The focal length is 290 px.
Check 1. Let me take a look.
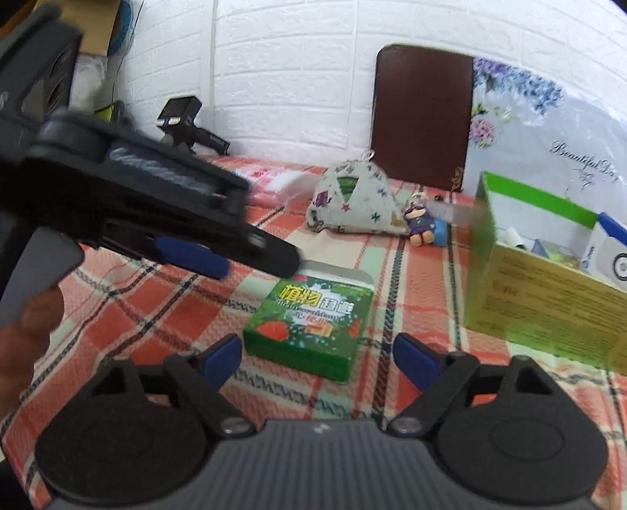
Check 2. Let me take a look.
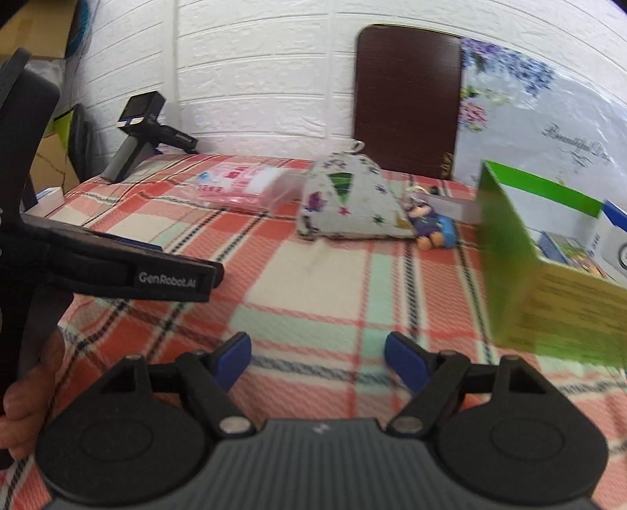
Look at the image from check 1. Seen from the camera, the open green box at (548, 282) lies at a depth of 13.9 centimetres.
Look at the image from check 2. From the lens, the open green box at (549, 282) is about 12.1 centimetres away.
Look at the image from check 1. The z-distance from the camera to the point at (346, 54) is 42.2 centimetres.
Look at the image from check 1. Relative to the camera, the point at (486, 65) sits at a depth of 33.1 centimetres.
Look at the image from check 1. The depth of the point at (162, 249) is 15.6 centimetres.
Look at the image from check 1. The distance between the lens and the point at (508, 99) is 34.2 centimetres.
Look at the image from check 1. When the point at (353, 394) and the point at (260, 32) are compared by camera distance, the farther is the point at (260, 32).
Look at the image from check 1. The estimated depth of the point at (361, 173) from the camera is 30.2 centimetres.
